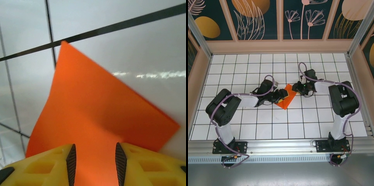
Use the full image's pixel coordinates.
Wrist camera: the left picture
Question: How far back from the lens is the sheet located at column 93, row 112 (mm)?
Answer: 110 millimeters

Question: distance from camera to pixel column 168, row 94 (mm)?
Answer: 75 millimeters

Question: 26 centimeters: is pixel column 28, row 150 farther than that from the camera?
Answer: no

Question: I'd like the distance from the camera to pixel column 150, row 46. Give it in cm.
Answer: 7.6 centimeters

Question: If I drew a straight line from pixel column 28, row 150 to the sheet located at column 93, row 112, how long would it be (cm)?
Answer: 13.4 centimeters

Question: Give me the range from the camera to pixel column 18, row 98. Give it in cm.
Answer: 18.7 centimeters

